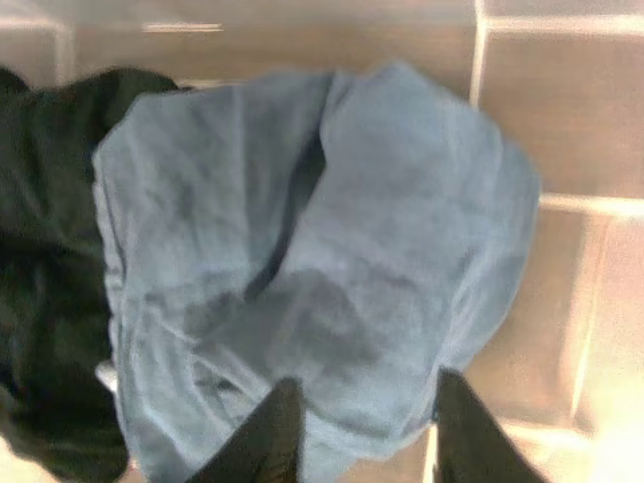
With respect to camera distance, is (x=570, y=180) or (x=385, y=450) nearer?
(x=385, y=450)

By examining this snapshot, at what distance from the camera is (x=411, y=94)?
0.143 m

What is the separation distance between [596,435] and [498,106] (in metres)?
0.153

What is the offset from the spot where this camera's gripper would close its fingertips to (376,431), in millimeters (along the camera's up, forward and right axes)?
(-27, 46, 12)

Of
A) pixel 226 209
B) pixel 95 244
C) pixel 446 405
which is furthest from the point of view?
pixel 95 244

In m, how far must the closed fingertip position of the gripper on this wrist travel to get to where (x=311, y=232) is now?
0.064

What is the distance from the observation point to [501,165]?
0.482ft

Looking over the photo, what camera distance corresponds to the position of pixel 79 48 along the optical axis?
23.6cm

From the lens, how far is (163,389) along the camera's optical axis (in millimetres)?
172

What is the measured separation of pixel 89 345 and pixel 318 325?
0.444 feet

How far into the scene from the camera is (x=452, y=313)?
145mm

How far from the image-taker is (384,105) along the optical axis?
14.3 cm

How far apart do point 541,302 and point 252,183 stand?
0.437 ft

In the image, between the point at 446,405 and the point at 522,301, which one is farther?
the point at 522,301

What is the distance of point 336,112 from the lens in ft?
0.507

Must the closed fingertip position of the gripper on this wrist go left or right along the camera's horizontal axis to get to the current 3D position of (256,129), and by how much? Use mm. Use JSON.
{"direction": "left", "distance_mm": 30}

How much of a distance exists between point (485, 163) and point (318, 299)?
72 millimetres

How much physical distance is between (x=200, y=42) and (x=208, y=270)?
119mm

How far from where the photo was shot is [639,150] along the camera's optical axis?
0.167 m

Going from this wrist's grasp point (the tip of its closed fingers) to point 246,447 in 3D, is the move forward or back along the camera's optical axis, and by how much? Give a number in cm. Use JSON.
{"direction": "back", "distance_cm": 3.0}

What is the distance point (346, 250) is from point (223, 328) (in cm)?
5.4

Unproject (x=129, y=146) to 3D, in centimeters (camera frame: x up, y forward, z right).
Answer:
(3.6, 17.1, -7.3)

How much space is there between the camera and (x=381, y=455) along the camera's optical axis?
5.77 inches

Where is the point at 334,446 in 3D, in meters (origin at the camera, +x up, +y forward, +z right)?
(-0.068, 0.144, 0.005)

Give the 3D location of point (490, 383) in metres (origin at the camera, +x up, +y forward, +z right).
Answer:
(-0.066, 0.197, 0.078)

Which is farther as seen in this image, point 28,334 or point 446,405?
point 28,334

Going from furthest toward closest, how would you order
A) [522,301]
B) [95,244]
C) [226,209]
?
[95,244], [522,301], [226,209]
